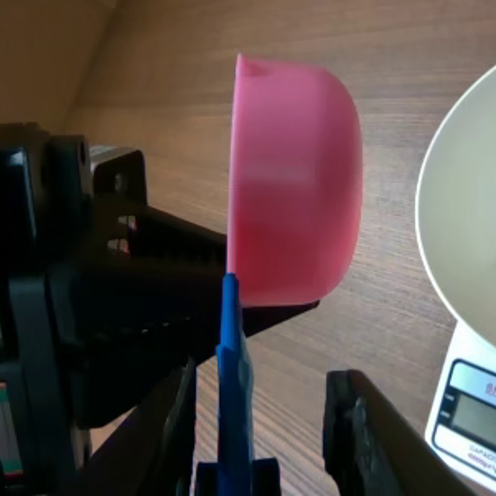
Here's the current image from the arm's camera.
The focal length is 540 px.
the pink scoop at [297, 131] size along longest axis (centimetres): 6
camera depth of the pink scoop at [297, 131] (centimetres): 13
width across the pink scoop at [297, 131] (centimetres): 3
